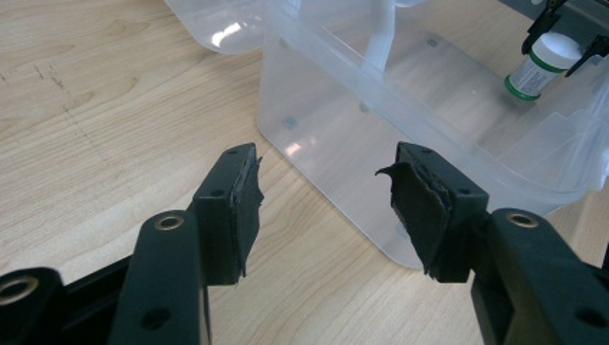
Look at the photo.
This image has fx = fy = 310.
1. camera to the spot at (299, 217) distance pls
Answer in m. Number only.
0.210
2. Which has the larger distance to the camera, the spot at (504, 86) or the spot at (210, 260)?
spot at (504, 86)
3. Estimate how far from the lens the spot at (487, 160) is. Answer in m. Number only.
0.122
